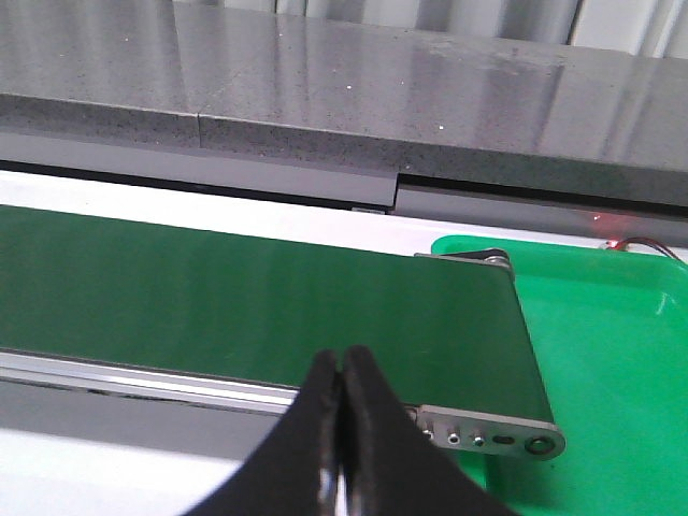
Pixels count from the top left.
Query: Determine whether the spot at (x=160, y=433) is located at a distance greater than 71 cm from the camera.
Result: no
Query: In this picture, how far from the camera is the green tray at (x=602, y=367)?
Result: The camera is 43.8 cm from the green tray at (x=602, y=367).
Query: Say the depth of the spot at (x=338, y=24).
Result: Maybe 107.1 cm.
